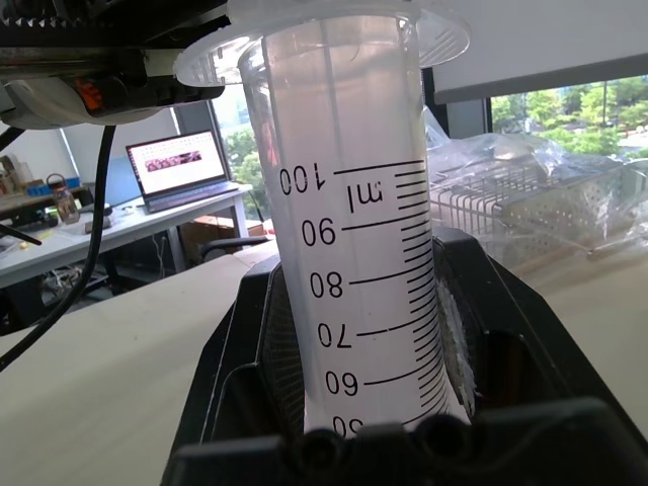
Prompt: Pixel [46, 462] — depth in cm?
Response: Approx. 23.9 centimeters

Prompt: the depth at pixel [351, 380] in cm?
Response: Approx. 7.8 centimeters

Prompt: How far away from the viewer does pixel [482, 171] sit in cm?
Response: Approx. 38.9 centimeters

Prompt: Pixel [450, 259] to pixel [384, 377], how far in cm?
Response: Approx. 2.6 centimeters

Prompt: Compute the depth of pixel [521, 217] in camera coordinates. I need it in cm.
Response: Approx. 33.1 centimeters

